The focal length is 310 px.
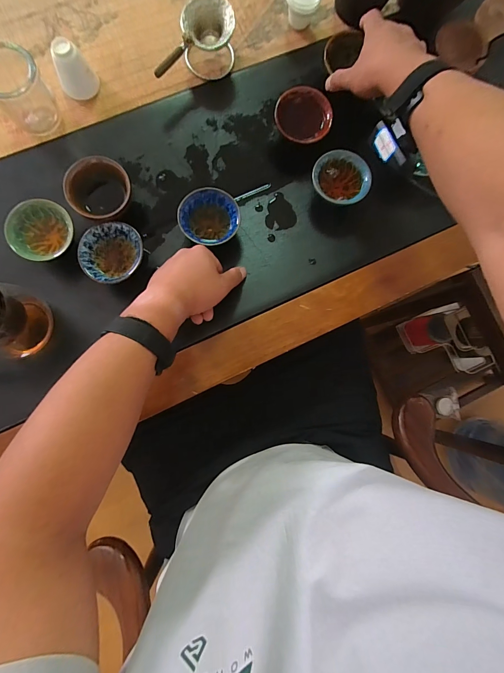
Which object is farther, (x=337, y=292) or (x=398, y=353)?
(x=398, y=353)

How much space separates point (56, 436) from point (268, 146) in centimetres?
49.1

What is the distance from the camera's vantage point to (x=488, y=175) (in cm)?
25.4

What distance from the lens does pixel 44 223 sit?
0.435 meters

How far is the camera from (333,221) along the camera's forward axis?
1.606 feet

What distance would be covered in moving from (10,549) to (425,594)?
268 mm

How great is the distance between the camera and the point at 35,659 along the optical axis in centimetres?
17.0

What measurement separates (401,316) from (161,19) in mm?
1018

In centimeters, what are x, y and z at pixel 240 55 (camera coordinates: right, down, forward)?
(-1.7, -44.4, 48.7)

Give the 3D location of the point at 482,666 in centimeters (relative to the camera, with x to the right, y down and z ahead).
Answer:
(11.3, 16.2, 15.2)

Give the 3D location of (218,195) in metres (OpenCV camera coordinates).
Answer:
(-0.048, -0.204, 0.447)

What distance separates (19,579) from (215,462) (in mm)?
404

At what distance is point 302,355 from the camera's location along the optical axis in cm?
62.2

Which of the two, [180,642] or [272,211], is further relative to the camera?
[272,211]

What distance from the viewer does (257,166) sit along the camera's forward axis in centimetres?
49.1

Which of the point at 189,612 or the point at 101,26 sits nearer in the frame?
the point at 189,612

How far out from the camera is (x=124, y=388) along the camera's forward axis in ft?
0.940

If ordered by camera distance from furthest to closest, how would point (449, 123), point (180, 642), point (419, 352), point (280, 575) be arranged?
point (419, 352)
point (449, 123)
point (280, 575)
point (180, 642)

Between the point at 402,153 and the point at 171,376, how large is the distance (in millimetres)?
409

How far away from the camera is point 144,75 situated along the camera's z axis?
0.471 metres

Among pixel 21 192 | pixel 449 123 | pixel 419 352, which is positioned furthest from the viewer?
pixel 419 352

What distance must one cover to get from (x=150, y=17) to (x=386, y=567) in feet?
2.463

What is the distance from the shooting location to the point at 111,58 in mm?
467
